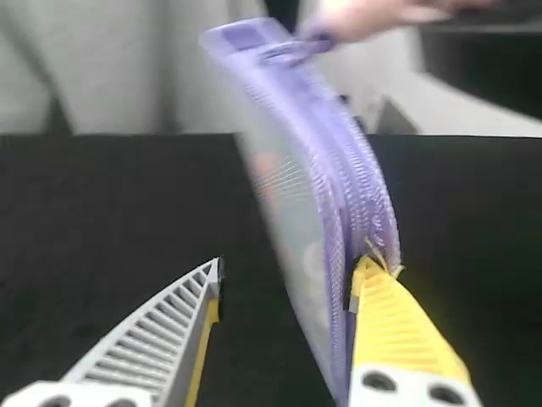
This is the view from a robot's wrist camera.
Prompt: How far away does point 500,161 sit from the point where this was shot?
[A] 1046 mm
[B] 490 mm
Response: [B]

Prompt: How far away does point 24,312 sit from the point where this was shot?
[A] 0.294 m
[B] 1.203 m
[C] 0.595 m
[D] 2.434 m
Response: [A]

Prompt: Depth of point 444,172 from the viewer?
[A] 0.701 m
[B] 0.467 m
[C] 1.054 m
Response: [B]

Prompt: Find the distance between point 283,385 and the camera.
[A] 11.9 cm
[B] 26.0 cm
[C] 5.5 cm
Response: [B]

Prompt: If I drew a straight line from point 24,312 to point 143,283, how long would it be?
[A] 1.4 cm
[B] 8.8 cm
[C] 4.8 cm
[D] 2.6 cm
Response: [B]

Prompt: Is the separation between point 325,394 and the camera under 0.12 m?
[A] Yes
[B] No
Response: [B]

